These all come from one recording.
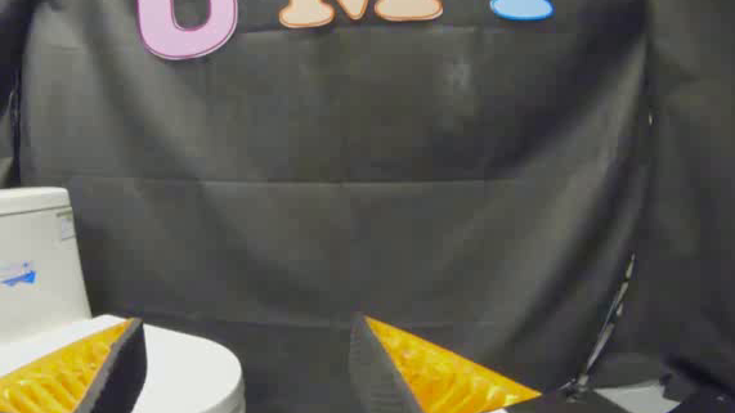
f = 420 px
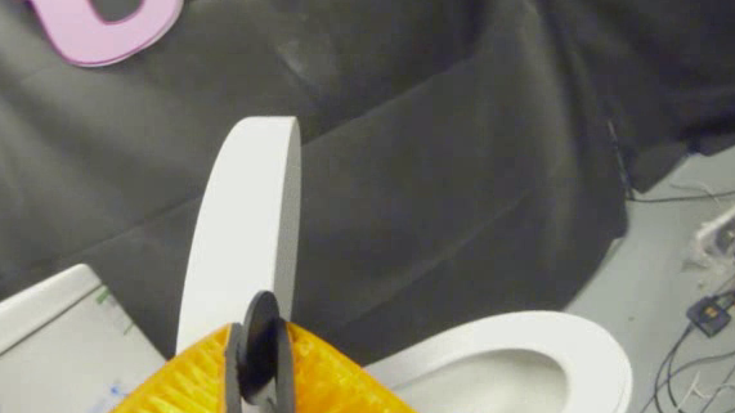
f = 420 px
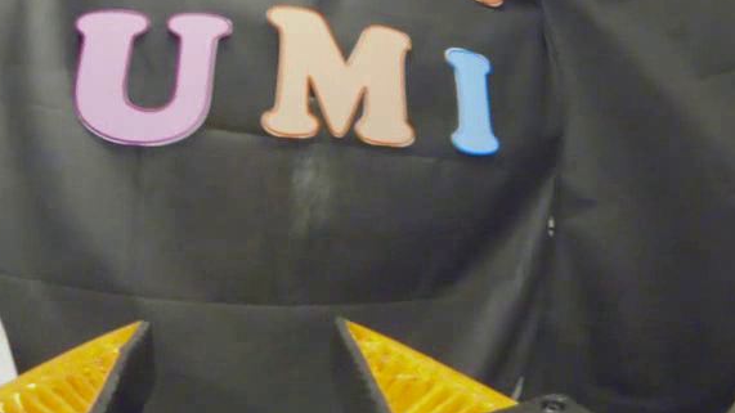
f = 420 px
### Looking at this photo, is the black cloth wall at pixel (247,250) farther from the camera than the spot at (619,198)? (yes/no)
no

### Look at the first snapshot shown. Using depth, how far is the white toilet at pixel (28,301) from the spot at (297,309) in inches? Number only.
22.0

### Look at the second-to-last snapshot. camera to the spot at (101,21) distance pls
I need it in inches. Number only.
21.7

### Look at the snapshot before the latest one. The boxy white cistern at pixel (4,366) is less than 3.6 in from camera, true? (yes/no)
no

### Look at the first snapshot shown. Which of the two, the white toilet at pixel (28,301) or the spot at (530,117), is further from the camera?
spot at (530,117)

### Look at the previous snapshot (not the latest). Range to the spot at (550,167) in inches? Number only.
37.1

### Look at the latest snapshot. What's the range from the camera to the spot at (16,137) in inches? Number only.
21.0

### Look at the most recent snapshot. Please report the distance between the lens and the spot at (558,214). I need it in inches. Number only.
43.3

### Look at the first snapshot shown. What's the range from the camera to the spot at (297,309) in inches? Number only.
35.4

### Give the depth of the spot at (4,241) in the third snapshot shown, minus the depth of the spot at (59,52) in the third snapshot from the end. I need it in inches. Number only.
-10.3

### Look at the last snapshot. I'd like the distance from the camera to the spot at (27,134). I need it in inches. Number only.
21.4

